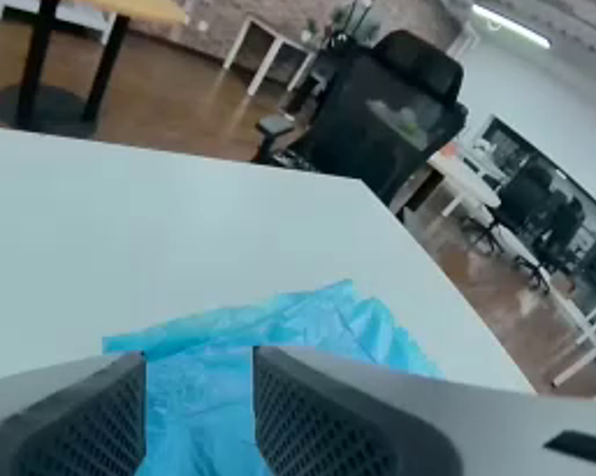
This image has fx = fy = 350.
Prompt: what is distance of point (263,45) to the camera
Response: Approximately 402 centimeters.

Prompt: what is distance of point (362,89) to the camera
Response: Approximately 129 centimeters.

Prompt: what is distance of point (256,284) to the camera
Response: Approximately 36 centimeters.

